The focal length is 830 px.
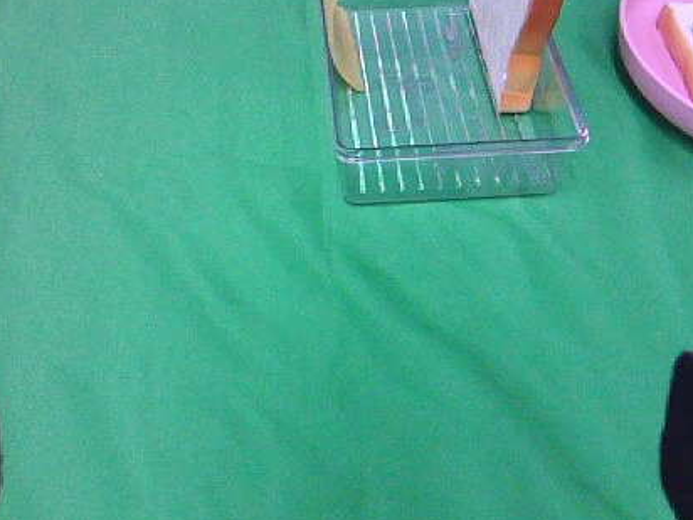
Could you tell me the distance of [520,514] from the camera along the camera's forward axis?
0.365 meters

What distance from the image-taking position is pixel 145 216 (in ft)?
1.478

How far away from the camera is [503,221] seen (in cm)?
45.7

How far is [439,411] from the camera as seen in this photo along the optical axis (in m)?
0.390

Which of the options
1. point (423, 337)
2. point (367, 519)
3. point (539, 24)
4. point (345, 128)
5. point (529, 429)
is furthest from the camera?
point (345, 128)

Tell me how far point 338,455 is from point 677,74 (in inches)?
12.75

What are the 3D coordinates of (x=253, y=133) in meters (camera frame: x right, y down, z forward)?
(-0.056, -0.075, 0.490)

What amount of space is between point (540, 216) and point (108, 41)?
298 mm

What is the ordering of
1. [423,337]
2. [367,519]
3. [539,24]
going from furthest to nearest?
[539,24] > [423,337] > [367,519]

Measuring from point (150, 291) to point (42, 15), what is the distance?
0.242m

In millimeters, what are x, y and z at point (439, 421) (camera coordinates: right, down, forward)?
(43, 73, 387)

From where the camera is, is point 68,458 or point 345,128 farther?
point 345,128

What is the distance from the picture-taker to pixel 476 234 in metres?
0.451

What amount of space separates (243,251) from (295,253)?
2.8 cm

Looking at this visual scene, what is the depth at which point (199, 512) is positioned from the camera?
1.183ft

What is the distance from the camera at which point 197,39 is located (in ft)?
1.762

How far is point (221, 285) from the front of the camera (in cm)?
42.6

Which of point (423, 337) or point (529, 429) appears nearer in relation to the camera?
point (529, 429)

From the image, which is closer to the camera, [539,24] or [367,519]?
[367,519]

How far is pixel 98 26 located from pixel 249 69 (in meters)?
0.111

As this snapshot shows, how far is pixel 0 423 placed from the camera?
0.381m

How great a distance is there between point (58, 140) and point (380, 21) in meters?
0.225

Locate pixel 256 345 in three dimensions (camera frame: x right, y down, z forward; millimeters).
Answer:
(-44, 42, 407)
